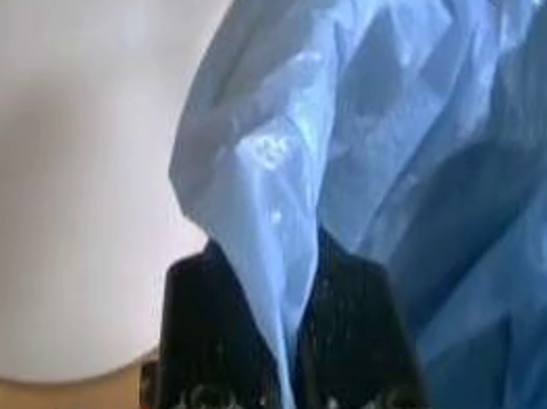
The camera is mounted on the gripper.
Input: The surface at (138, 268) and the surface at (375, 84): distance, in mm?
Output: about 404mm
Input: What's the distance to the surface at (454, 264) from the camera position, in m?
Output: about 0.212m
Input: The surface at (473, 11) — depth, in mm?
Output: about 162mm
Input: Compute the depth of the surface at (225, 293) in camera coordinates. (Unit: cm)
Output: about 11.3cm
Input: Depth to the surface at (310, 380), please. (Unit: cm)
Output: about 10.0cm
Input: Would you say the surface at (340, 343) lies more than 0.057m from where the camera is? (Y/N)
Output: Y
